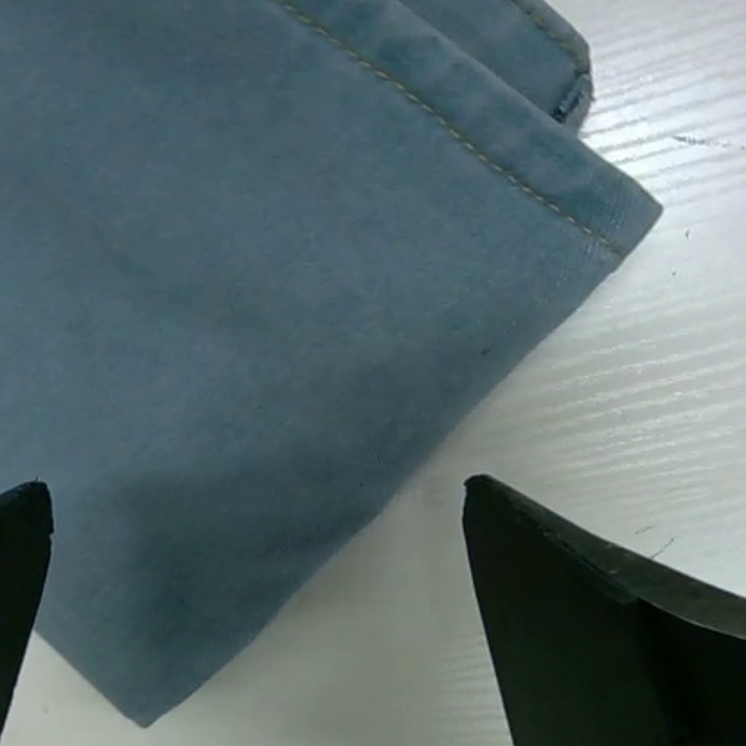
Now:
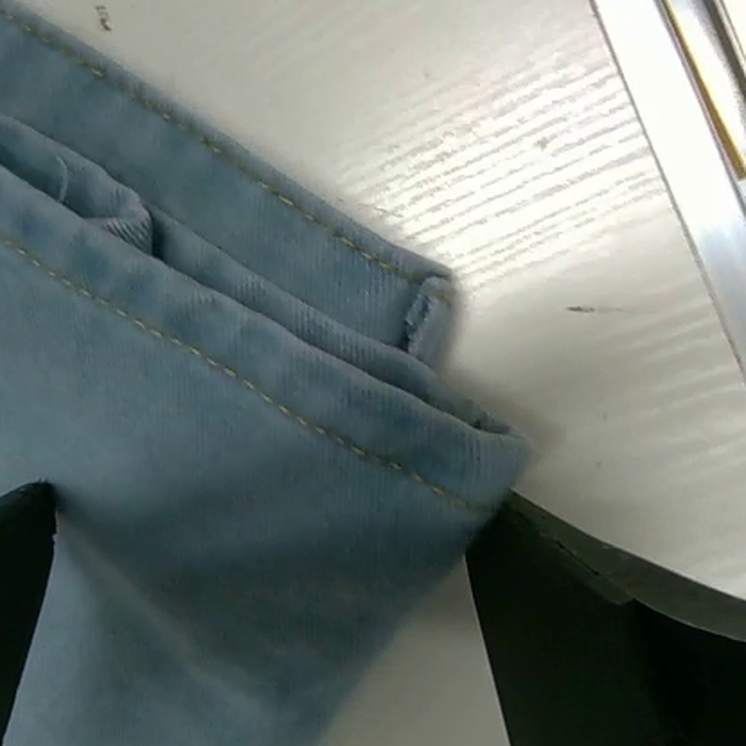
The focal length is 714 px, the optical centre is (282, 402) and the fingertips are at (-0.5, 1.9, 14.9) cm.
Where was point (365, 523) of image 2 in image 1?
[518, 253]
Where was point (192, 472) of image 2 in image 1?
[367, 200]
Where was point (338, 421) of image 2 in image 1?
[517, 159]
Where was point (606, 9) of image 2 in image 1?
out of view
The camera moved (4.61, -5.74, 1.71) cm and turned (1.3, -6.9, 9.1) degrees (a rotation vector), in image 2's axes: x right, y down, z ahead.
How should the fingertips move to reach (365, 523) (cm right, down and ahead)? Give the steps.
In image 1: (518, 253)
Lens distortion: small
With the camera's turn undone = (518, 253) rotated by (-1.3, 6.9, -9.1) degrees = (589, 219)
Disparity in y = 219 - 523 = -304 px
Pixels from centre = 219 - 402 = -183 px
Depth = (focal length * move down - pixels from centre * move ahead) / disparity = (714 * (-5.74) - (-183) * 1.71) / (-304) = (-4098.36 - (-312.93)) / (-304) = -3785.43 / (-304) = 12.5 cm
Right of the camera = (x - centre x) * depth / focal length = (365 - 282) * 12.5 / 714 = 1.5 cm
Down from the camera = (y - centre y) * depth / focal length = (523 - 402) * 12.5 / 714 = 2.1 cm
From the fingertips = (right, down, depth) - fingertips = (1.5, 2.1, 12.5) - (-0.5, 1.9, 14.9) = (2.0, 0.2, -2.4) cm
Between the fingers? maybe
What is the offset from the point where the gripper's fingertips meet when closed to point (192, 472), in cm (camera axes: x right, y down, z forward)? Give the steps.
In image 1: (367, 200)
Lens distortion: small
With the camera's turn undone = (367, 200) rotated by (-1.3, 6.9, -9.1) degrees = (422, 196)
Disparity in y = 196 - 472 = -276 px
Pixels from centre = 196 - 402 = -206 px
Depth = (focal length * move down - pixels from centre * move ahead) / disparity = (714 * (-5.74) - (-206) * 1.71) / (-276) = (-4098.36 - (-352.26)) / (-276) = -3746.1 / (-276) = 13.6 cm
Right of the camera = (x - centre x) * depth / focal length = (192 - 282) * 13.6 / 714 = -1.7 cm
Down from the camera = (y - centre y) * depth / focal length = (472 - 402) * 13.6 / 714 = 1.3 cm
From the fingertips = (right, down, depth) - fingertips = (-1.7, 1.3, 13.6) - (-0.5, 1.9, 14.9) = (-1.2, -0.6, -1.3) cm
Between the fingers? maybe
